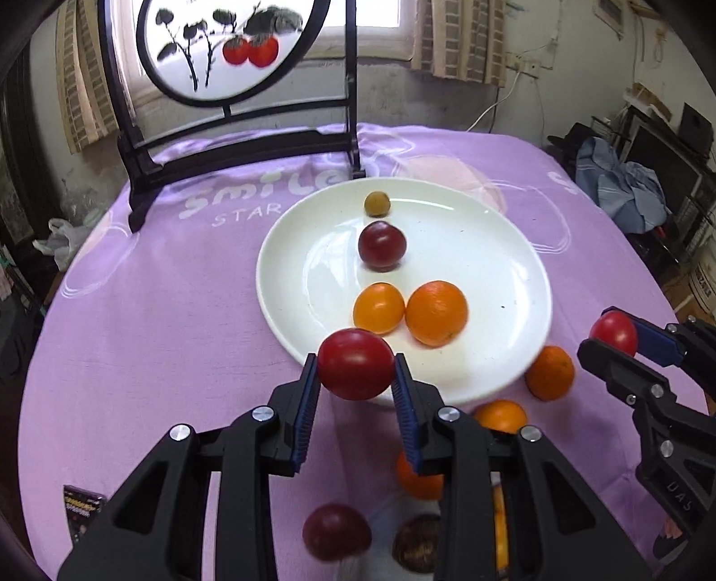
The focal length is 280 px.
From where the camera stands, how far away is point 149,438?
0.479 ft

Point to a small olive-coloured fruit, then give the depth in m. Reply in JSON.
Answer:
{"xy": [377, 204], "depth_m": 0.285}

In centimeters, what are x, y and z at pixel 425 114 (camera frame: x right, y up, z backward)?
(26.1, 67.0, -88.1)

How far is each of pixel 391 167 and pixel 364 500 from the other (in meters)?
0.390

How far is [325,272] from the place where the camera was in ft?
0.804

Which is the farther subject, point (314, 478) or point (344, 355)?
point (314, 478)

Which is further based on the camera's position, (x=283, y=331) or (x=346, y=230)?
(x=346, y=230)

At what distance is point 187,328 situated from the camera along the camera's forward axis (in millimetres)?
209

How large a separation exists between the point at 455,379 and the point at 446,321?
43 millimetres

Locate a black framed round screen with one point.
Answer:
(224, 48)

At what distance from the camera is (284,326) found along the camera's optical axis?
0.185 m

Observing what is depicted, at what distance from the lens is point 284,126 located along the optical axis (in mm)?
854

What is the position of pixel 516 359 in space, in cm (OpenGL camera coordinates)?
(11.3, -4.9, -16.9)

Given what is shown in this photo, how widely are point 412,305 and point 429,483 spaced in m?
0.113

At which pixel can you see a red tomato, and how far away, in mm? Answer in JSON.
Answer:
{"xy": [355, 364], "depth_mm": 104}

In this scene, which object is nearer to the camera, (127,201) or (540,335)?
(540,335)

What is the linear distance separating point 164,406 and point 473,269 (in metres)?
0.299

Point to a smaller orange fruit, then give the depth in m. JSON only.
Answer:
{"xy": [378, 309], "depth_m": 0.188}

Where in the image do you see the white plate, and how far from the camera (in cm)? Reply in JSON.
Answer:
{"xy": [507, 250], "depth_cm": 25.3}

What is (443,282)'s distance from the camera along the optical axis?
0.183 m

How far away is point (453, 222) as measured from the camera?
0.292 m

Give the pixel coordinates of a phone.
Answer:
(82, 507)

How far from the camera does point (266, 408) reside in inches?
3.11
